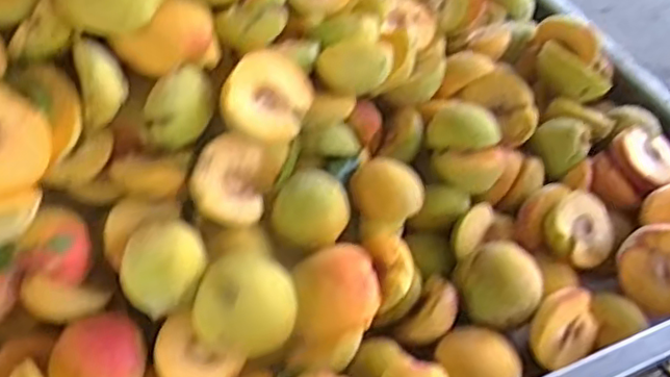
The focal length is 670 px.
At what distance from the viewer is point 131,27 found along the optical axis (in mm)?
437

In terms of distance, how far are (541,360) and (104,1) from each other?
15.64 inches

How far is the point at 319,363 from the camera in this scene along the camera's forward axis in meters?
0.456

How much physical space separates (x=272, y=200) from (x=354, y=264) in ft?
0.261

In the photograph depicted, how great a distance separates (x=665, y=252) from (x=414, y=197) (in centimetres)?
20.9

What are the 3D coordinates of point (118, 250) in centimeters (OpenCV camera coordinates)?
(-15.0, 4.3, 45.9)

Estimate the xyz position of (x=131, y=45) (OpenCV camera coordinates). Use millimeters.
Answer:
(-135, -95, 442)

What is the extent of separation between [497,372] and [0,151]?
0.364 m

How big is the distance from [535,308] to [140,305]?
28.3 centimetres

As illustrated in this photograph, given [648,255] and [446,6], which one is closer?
[648,255]

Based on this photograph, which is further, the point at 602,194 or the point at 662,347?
the point at 602,194

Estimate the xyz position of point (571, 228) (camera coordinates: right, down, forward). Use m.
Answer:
(0.192, 0.033, 0.541)

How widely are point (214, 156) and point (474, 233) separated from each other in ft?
0.717

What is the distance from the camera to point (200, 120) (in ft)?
1.546

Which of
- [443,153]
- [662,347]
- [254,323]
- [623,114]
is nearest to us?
[254,323]

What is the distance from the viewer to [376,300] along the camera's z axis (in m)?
0.475

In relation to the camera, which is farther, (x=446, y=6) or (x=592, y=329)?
(x=446, y=6)

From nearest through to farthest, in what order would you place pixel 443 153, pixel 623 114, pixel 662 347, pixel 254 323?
1. pixel 254 323
2. pixel 662 347
3. pixel 443 153
4. pixel 623 114

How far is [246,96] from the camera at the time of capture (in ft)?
1.533

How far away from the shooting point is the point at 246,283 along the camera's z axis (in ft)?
1.446

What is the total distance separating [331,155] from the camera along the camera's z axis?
54.2cm

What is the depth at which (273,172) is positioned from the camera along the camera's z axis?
0.499m

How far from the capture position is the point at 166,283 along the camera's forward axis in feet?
1.466
